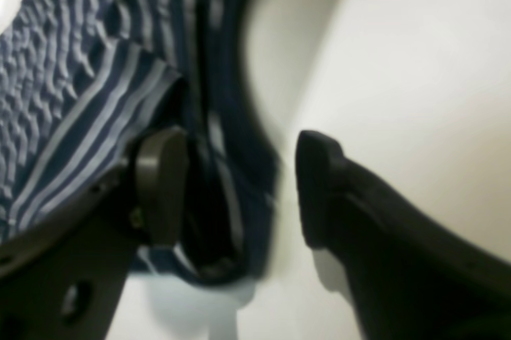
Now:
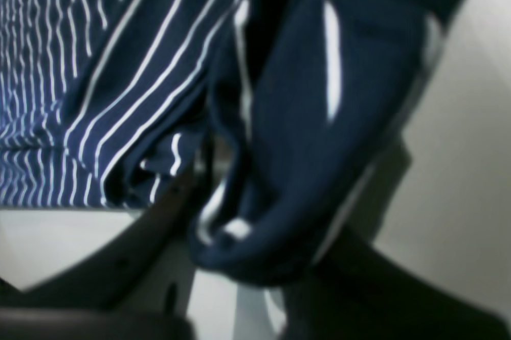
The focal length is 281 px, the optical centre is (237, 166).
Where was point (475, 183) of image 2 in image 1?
out of view
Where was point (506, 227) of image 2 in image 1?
out of view
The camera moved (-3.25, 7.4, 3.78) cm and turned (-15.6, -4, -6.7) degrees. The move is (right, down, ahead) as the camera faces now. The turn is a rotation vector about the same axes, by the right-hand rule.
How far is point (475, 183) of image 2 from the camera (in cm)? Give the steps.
Match in image 1: out of view, so can't triangulate
Depth by eye ~ 9.4 cm
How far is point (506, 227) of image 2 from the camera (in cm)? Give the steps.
Match in image 1: out of view, so can't triangulate
Depth by eye ~ 9.0 cm
